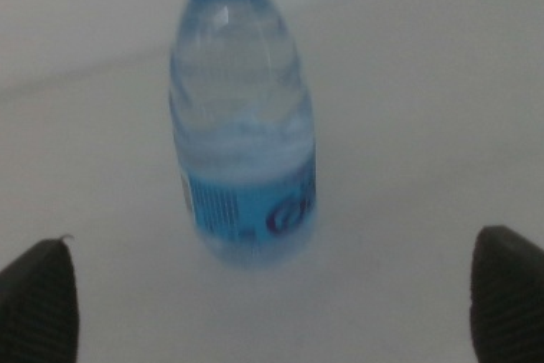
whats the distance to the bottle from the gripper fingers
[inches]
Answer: roughly 6.1 in
